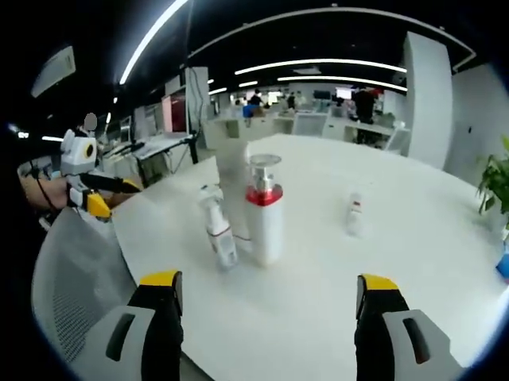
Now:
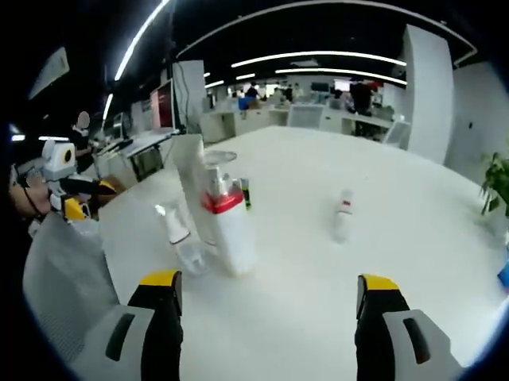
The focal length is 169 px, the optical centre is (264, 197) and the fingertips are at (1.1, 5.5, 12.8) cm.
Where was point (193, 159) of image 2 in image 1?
[238, 160]
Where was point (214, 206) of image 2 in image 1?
[260, 200]
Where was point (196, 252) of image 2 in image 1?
[233, 245]
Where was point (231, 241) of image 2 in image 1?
[268, 234]
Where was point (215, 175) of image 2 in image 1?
[263, 173]
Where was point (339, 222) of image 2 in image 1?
[352, 219]
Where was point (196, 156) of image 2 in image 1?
[241, 157]
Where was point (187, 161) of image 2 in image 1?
[230, 161]
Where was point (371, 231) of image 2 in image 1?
[379, 228]
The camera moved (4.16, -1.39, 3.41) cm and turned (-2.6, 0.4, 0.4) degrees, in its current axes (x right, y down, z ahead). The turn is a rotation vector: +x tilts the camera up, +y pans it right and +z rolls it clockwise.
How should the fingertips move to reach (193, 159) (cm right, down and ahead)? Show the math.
In image 1: (238, 160)
Lens distortion: too large to triangulate
Depth ≈ 16.4 cm
Right of the camera ≈ -7.5 cm
Down from the camera ≈ -4.0 cm
From the fingertips = (right, down, depth) - fingertips = (-7.5, -4.0, 16.4) - (1.1, 5.5, 12.8) = (-8.6, -9.5, 3.6) cm
Between the fingers? no
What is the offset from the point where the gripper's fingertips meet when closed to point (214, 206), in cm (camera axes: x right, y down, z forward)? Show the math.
In image 1: (260, 200)
Lens distortion: small
Without the rotation = (260, 200) rotated by (2.6, -0.4, -0.4) degrees = (259, 192)
Disparity in x = 259 - 214 = 45 px
Pixels from centre = 259 - 264 = -5 px
Depth = (focal length * move right - pixels from centre * move ahead) / disparity = (169 * 4.16 - (-5) * 3.41) / 45 = (703.04 - (-17.05)) / 45 = 720.09 / 45 = 16.0 cm
Right of the camera ≈ -4.9 cm
Down from the camera ≈ 0.9 cm
From the fingertips = (right, down, depth) - fingertips = (-4.9, 0.9, 16.0) - (1.1, 5.5, 12.8) = (-6.0, -4.6, 3.2) cm
Between the fingers? no
